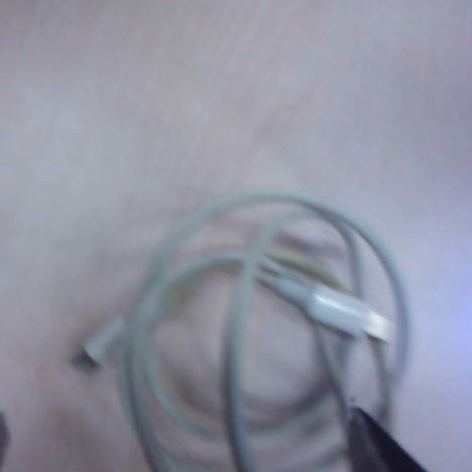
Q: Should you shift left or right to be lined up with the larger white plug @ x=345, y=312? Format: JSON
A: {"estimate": "right"}
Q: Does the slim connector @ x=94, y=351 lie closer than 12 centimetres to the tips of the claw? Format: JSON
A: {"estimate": true}
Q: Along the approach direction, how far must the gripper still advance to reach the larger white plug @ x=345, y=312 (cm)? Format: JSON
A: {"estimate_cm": 5.5}
